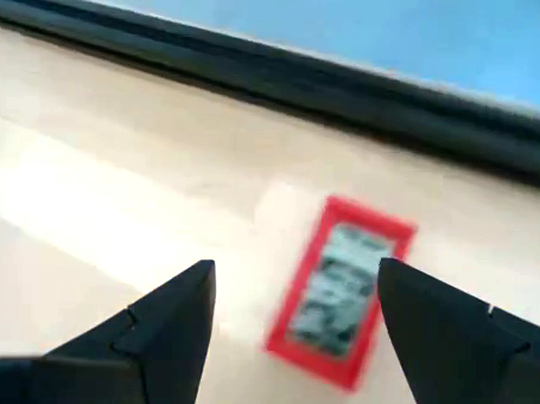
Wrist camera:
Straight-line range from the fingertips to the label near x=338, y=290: 1.6 inches.
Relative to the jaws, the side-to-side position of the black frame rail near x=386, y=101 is 1.6 inches to the right.
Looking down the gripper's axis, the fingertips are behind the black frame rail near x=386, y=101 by 2.8 inches.
